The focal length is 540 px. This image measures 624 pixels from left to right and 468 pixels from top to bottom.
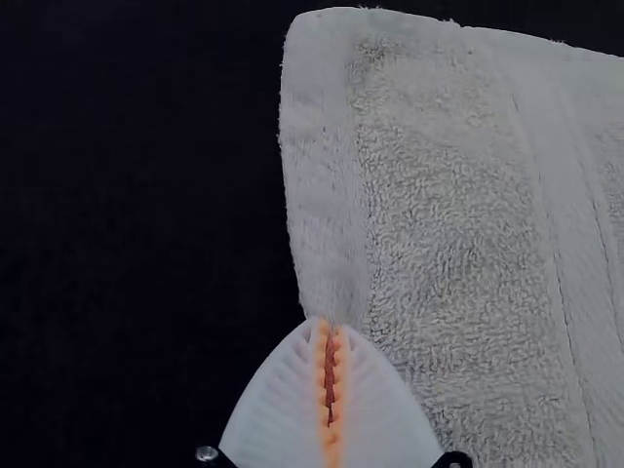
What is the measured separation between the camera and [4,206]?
11.1 centimetres
